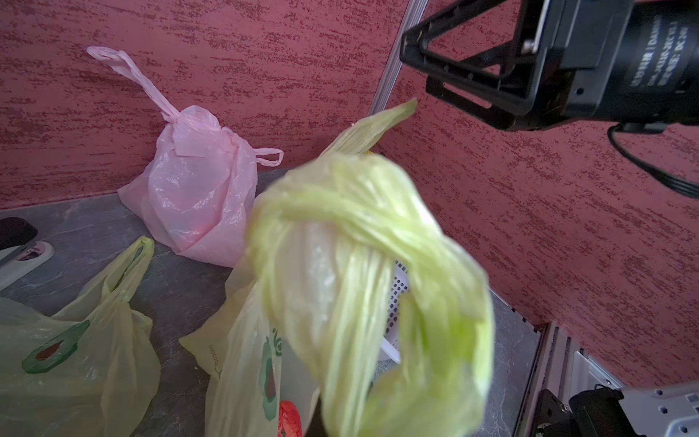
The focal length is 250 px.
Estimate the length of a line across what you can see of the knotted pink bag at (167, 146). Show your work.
Real span: about 20.2 cm
Edges: (129, 208), (193, 105)
Span in pixels = sqrt((193 - 129)^2 + (208 - 105)^2) = 121 px
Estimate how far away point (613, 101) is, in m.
0.132
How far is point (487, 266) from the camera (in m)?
0.703
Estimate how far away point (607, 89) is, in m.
0.130
